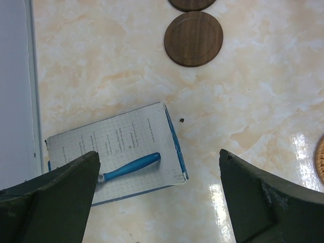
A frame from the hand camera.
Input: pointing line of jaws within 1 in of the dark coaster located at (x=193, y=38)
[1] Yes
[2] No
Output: [2]
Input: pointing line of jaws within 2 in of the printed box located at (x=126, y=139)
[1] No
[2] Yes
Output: [1]
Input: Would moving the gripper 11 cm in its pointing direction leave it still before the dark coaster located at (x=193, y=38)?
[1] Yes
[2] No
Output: [1]
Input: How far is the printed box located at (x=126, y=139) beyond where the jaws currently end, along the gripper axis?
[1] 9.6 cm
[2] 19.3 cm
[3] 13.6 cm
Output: [1]
